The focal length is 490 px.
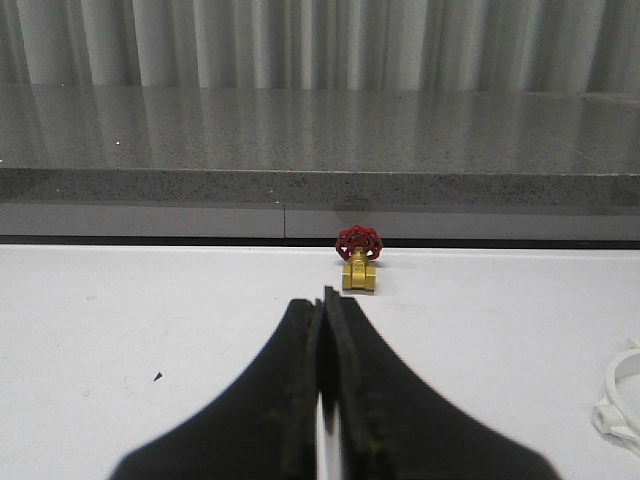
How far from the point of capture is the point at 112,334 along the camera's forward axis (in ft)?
1.424

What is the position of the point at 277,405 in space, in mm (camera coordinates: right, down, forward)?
(-7, 28, 74)

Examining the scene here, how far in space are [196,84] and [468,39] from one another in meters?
0.590

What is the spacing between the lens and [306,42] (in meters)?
1.012

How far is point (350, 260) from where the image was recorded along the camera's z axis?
20.13 inches

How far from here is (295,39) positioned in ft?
3.377

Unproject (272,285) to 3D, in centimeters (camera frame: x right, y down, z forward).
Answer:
(-5.0, 7.1, 51.0)

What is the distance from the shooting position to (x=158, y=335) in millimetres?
433

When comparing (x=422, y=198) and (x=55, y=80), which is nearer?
(x=422, y=198)

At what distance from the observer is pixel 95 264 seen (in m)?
0.553

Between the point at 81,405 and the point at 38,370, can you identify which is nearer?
the point at 81,405

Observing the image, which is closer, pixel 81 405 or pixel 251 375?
pixel 251 375

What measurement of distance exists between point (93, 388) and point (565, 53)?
1.081 m

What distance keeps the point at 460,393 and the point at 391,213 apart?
0.251 metres

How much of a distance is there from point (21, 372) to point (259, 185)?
0.286 meters

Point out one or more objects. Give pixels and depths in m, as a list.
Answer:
- clamp (619, 403): 0.336 m

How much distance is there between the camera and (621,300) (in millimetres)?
481

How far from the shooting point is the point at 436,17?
1.017m
